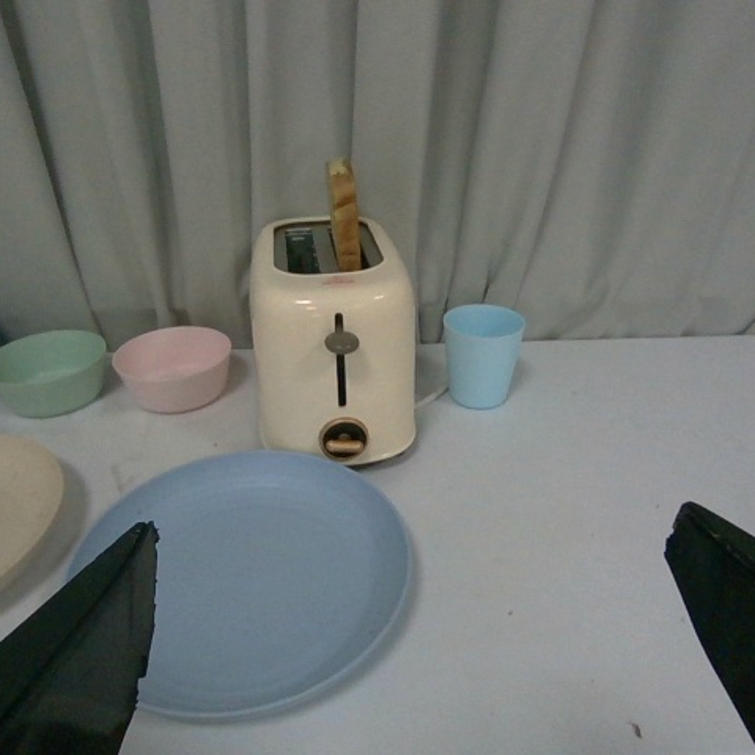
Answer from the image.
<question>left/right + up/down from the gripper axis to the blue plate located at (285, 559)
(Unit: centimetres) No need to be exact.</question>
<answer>Move 5 cm left and 26 cm down.</answer>
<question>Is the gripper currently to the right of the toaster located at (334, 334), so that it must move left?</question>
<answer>Yes.</answer>
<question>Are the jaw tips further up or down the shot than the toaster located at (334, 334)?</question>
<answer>The jaw tips are further down in the shot.</answer>
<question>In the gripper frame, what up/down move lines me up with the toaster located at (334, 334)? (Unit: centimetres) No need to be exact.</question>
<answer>Move 13 cm down.</answer>
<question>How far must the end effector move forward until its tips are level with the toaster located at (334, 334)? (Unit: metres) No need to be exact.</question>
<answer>0.34 m along the approach axis.</answer>
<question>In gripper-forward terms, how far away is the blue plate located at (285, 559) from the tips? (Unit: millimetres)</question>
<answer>245 mm or so.</answer>
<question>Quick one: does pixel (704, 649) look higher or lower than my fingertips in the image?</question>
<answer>In the image, pixel (704, 649) appears lower than the fingertips.</answer>
